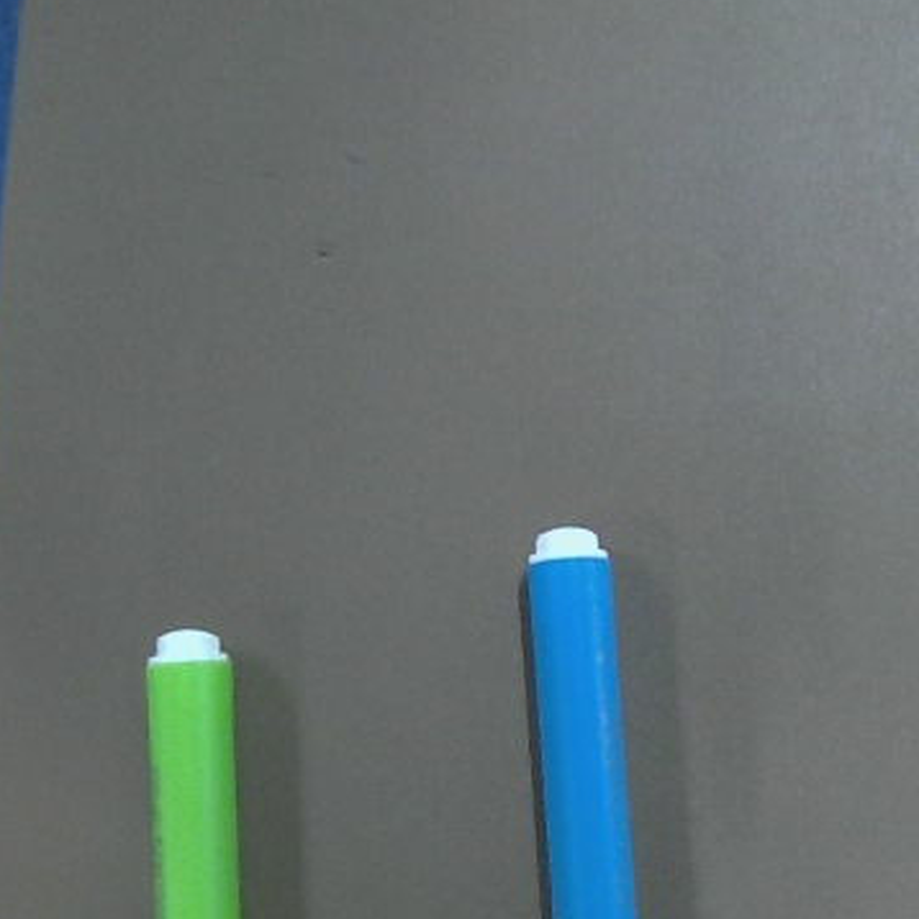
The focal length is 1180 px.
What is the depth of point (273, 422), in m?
0.231
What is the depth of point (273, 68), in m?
0.239
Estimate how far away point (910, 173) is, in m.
0.231
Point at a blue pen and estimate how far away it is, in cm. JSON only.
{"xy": [581, 804], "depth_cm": 20.5}
